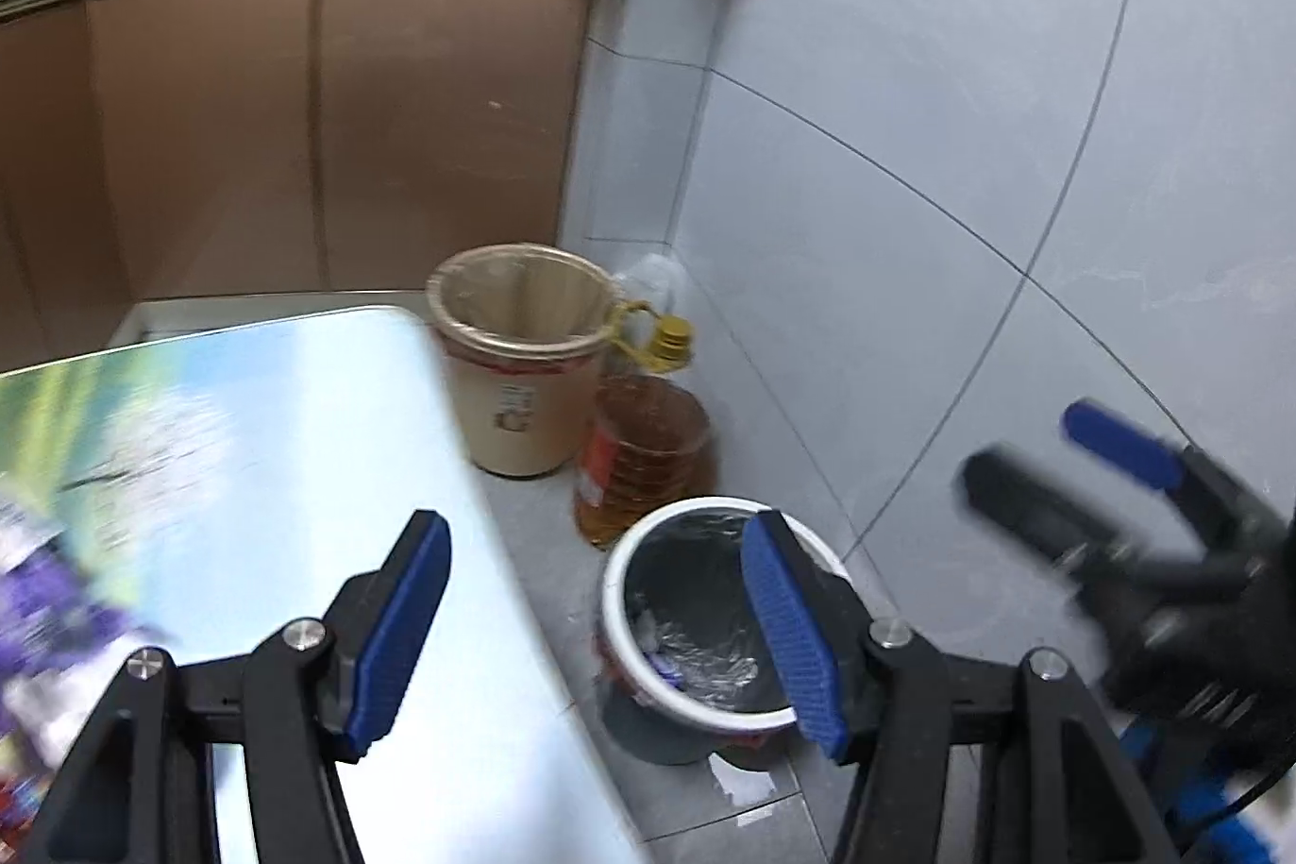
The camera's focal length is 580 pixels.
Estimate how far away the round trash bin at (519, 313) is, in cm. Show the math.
Physical span ≈ 34.3 cm
Edges: (509, 244), (563, 462)
Apparent span = √((563 - 509)² + (462 - 244)²) = 225 px
Depth = focal length · physical span / apparent span = 580 · 34.3 / 225 = 88.4 cm
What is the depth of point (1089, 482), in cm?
27.4
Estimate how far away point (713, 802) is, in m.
0.532
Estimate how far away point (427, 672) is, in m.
0.214
